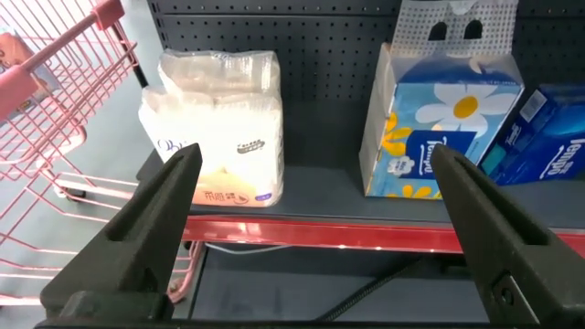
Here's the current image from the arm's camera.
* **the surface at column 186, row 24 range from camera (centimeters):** 48.7
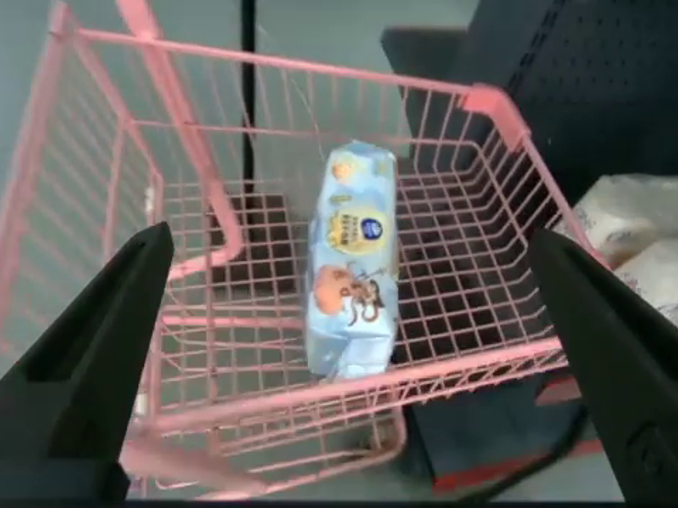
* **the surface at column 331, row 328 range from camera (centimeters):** 34.2
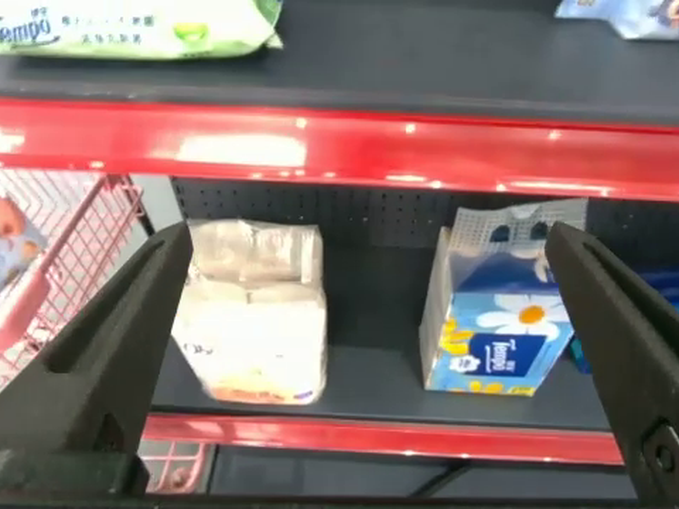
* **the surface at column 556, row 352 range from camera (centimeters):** 47.1
